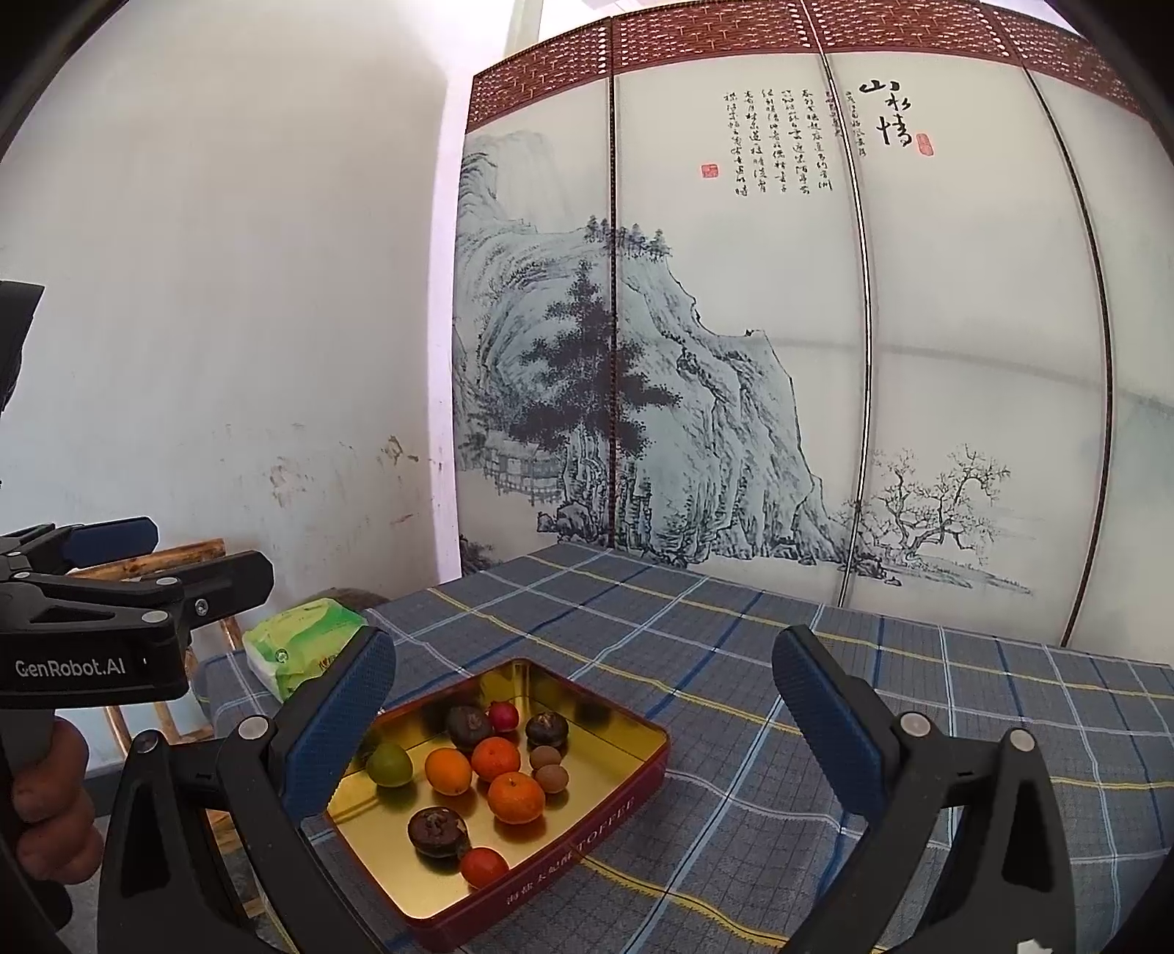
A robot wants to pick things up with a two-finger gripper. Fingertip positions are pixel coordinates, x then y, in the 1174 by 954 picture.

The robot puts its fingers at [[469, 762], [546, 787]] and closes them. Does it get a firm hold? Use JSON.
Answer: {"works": false, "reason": "slips"}

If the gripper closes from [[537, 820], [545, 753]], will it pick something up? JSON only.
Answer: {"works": false, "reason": "finger_hits_object"}

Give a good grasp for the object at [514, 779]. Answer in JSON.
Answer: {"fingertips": [[477, 794], [560, 825]]}

